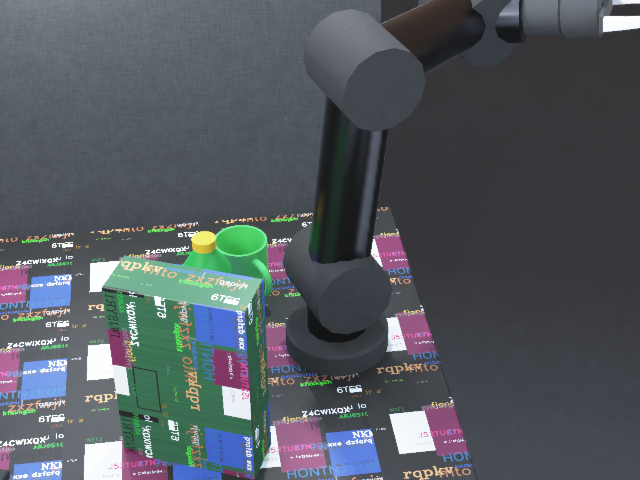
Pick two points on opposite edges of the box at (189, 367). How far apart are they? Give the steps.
Actual size ≈ 17.2 cm
Edges: (113, 371), (267, 364)
Apparent size = √((267 − 113)² + (371 − 364)²) = 154 px
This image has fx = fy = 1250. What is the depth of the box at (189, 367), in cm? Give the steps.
Depth = focal length × actual size / apparent size = 1250 × 17.2 / 154 = 139.6 cm
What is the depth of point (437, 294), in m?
2.88
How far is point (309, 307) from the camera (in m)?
1.54
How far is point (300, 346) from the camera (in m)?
1.57
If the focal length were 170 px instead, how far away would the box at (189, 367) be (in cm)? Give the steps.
Depth = focal length × actual size / apparent size = 170 × 17.2 / 154 = 19.0 cm
